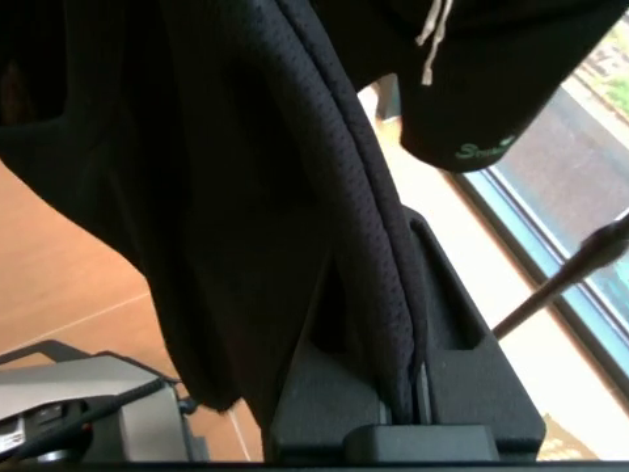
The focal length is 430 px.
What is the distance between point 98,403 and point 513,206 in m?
1.268

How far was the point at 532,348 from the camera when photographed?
46.93 inches

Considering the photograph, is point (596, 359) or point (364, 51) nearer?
point (364, 51)

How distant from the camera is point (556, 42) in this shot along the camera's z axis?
1.681 ft

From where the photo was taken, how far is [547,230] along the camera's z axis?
131.1 cm

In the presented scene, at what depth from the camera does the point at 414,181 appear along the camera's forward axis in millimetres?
1443

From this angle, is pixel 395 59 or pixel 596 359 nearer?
pixel 395 59

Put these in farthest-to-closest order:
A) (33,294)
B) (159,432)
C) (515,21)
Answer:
(33,294) → (159,432) → (515,21)

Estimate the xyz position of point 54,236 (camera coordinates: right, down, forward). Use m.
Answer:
(-0.693, 0.003, 1.196)

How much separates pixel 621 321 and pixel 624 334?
4.3 centimetres

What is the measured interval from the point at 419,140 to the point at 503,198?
78.7 cm

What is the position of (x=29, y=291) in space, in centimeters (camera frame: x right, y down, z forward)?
(-71.2, 14.0, 112.2)

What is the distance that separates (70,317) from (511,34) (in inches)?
43.97

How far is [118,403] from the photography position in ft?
2.683

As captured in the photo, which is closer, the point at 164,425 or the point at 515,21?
the point at 515,21

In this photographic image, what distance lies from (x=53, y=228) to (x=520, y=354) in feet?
4.451

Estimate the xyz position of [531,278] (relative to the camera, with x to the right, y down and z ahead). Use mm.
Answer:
(686, 136, 1284)

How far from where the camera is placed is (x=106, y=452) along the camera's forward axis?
787 millimetres

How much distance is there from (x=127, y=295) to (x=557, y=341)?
3.963ft

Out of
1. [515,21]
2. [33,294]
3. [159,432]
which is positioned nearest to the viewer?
[515,21]

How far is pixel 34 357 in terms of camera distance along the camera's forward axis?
0.900 metres

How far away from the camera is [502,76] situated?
570mm

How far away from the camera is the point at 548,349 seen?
1.187 m
